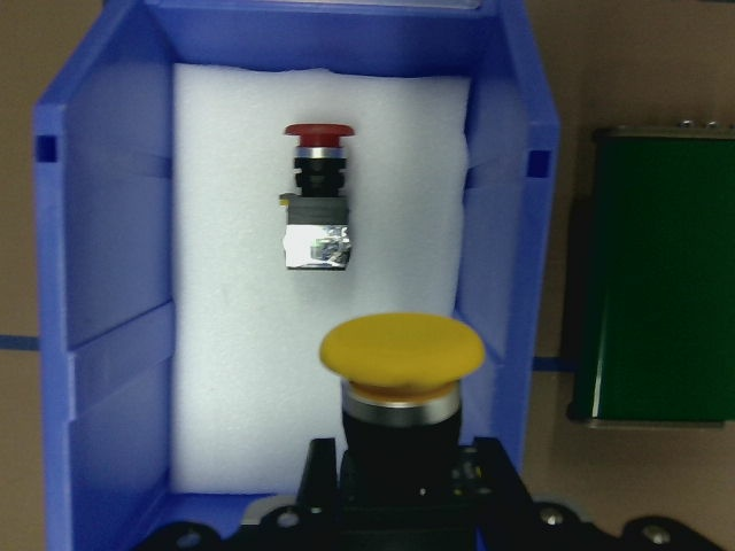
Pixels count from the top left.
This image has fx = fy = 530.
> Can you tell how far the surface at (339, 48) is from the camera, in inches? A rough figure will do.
roughly 11 inches
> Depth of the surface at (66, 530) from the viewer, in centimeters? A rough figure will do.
roughly 23 centimeters
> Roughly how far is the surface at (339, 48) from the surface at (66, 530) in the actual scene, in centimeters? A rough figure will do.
roughly 27 centimeters
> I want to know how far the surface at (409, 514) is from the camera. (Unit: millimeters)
roughly 114 millimeters
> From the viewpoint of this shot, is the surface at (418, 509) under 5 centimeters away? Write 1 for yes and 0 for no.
0
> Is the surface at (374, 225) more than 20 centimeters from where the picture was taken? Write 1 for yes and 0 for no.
1
